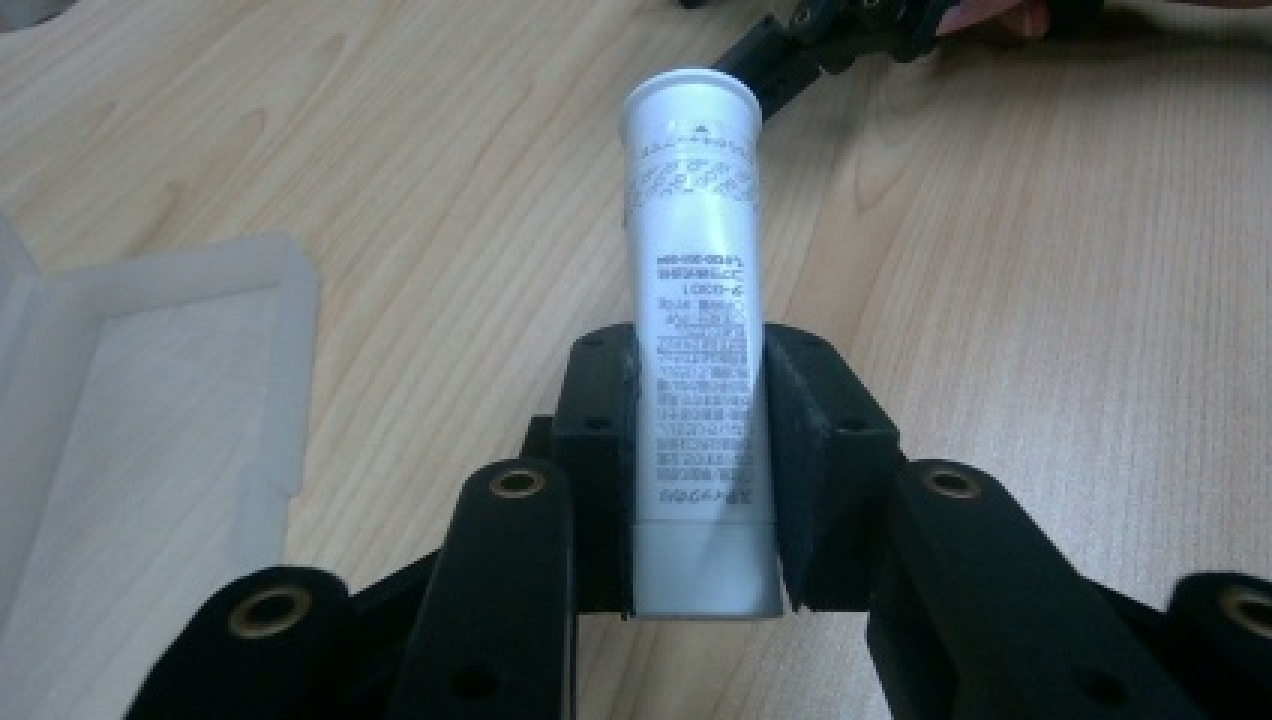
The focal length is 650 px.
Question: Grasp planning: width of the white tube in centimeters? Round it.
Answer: 2 centimeters

